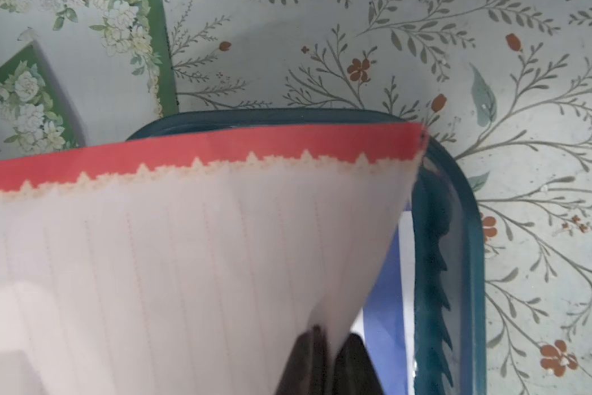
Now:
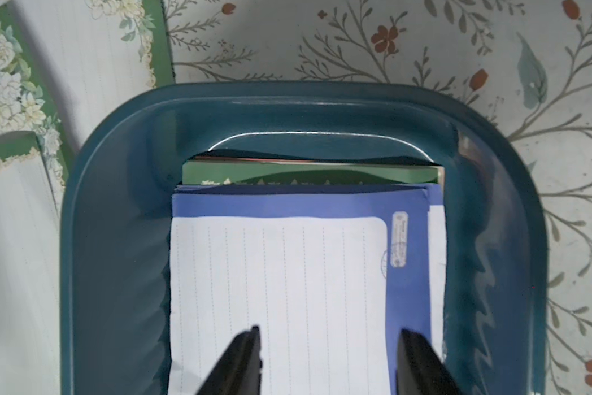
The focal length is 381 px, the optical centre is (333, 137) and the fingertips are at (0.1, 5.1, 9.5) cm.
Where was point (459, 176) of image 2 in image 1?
[423, 186]
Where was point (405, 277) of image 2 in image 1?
[381, 275]
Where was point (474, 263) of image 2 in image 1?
[438, 262]
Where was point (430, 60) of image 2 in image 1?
[397, 86]
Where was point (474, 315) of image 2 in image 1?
[440, 308]
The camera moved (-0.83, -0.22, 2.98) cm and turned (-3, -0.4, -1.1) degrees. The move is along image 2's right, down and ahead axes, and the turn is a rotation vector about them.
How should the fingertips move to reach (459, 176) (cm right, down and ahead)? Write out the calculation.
Match in image 1: (423, 186)
Lens distortion: small
With the camera's turn undone = (423, 186) rotated by (3, 0.4, 1.1) degrees = (425, 168)
Parallax in x = 425 - 459 = -34 px
Pixels from centre = 425 - 333 = 92 px
Depth = (focal length · move right - pixels from centre · move ahead) / parallax = (381 · (-0.83) - 92 · 2.98) / (-34) = (-316.23 - 274.16) / (-34) = -590.39 / (-34) = 17.4 cm
Right of the camera ≈ 5.8 cm
Down from the camera ≈ 1.6 cm
Offset = (right, down, depth) - fingertips = (5.8, 1.6, 17.4) - (0.1, 5.1, 9.5) = (5.7, -3.5, 7.9) cm
Between the fingers? no
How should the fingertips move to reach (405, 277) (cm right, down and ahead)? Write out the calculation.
Match in image 1: (381, 275)
Lens distortion: small
With the camera's turn undone = (381, 275) rotated by (3, 0.4, 1.1) degrees = (380, 254)
Parallax in x = 380 - 405 = -25 px
Pixels from centre = 380 - 333 = 47 px
Depth = (focal length · move right - pixels from centre · move ahead) / parallax = (381 · (-0.83) - 47 · 2.98) / (-25) = (-316.23 - 140.06) / (-25) = -456.29 / (-25) = 18.3 cm
Right of the camera ≈ 3.5 cm
Down from the camera ≈ 6.3 cm
Offset = (right, down, depth) - fingertips = (3.5, 6.3, 18.3) - (0.1, 5.1, 9.5) = (3.4, 1.2, 8.8) cm
Between the fingers? no
